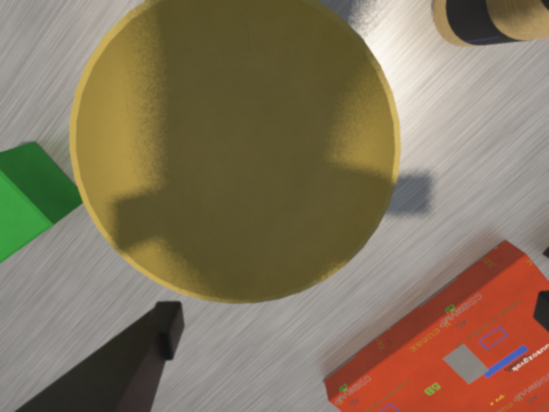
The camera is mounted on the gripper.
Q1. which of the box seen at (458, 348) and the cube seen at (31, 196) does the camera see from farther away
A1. box

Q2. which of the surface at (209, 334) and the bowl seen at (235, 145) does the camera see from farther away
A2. surface at (209, 334)

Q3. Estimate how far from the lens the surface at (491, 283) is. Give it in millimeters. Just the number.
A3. 239

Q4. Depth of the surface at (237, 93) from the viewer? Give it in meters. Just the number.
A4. 0.212

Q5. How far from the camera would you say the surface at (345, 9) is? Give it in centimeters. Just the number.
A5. 20.4

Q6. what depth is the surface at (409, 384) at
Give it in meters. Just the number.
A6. 0.264

